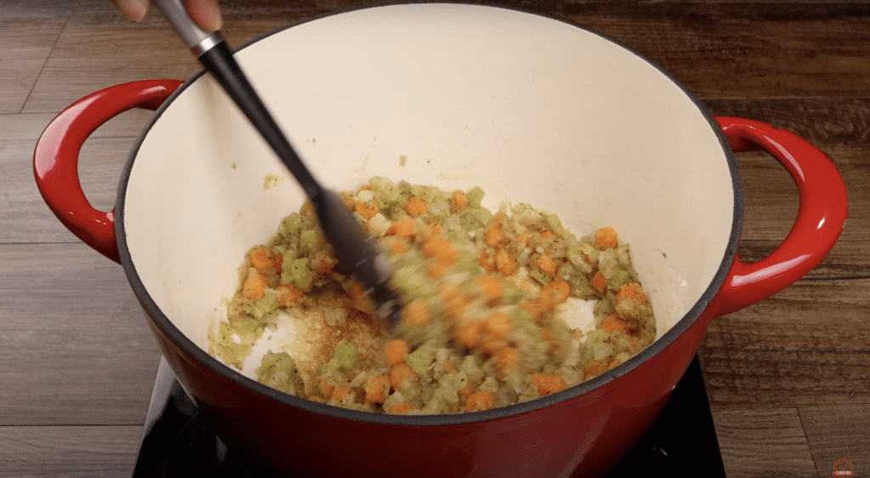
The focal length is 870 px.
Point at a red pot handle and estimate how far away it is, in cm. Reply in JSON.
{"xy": [806, 224], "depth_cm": 35.8}
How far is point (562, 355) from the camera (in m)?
0.435
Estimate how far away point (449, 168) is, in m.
0.542
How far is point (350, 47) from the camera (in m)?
0.479
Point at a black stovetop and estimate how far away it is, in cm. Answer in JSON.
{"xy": [211, 457], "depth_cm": 41.2}
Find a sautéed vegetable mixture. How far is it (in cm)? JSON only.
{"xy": [445, 309], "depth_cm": 43.8}
